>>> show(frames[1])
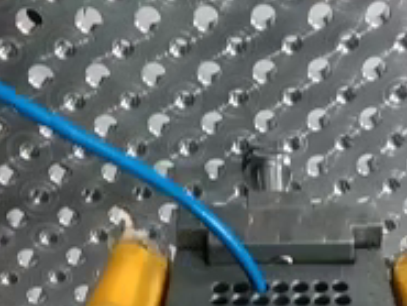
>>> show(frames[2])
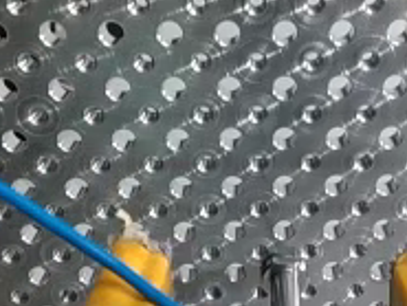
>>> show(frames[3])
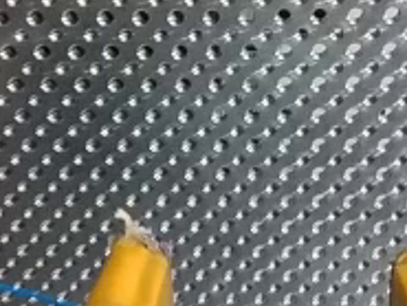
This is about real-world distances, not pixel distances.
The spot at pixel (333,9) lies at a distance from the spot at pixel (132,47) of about 0.116 m.
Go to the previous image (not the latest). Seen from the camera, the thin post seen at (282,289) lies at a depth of 0.254 m.
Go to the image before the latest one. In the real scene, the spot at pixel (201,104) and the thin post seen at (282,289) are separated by 0.078 m, point to point.
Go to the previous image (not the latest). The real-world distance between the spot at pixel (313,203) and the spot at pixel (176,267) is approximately 0.063 m.
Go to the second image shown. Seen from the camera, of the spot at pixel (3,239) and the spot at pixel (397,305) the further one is the spot at pixel (3,239).
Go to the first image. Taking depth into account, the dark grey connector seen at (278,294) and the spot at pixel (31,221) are 0.178 m apart.
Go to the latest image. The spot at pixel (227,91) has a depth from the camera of 0.392 m.
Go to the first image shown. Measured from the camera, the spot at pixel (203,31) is 0.235 m away.
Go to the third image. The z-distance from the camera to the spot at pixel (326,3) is 0.360 m.
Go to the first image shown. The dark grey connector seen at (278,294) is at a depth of 0.119 m.
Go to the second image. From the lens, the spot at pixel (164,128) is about 0.249 m away.
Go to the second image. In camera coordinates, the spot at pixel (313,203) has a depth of 0.258 m.
